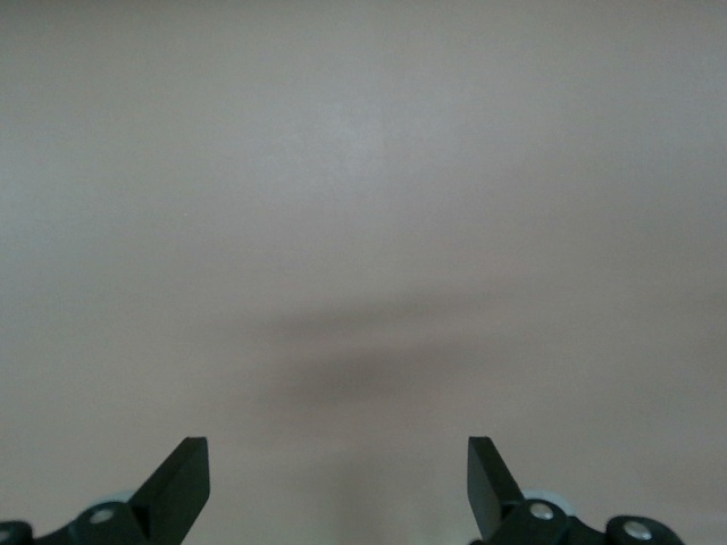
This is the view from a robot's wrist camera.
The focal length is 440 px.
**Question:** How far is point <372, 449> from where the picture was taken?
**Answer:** 0.626 m

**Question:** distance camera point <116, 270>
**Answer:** 0.586 m

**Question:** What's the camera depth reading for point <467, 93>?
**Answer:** 0.548 m

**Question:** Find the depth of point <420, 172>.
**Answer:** 0.564 m

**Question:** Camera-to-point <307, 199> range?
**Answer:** 0.570 m

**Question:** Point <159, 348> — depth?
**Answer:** 0.603 m

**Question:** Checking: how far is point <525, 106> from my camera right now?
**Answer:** 0.550 m

